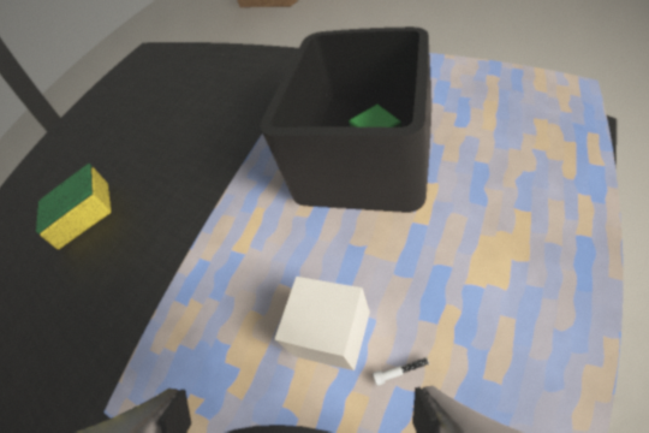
Input: How far in front of the tool tip does the bin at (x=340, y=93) sit along the gripper's axis, ignoring sideways offset? I need it in inches.
Output: 10.5 inches
Input: In the camera on the hand, the bin is how much up or down from the gripper center line? I need it in inches.
Output: 7.3 inches up
Input: Left/right offset of the bolt with respect to the end effector? I need it in inches.
Output: 2.2 inches right
Input: left or right of the gripper, the sponge at (x=72, y=207)?
Output: left
Input: Say whether the arm needs to shift left or right to align with the bin.
Output: right
Input: Does reaching the spot at pixel (x=465, y=90) mean moving the hand left or right?
Output: right
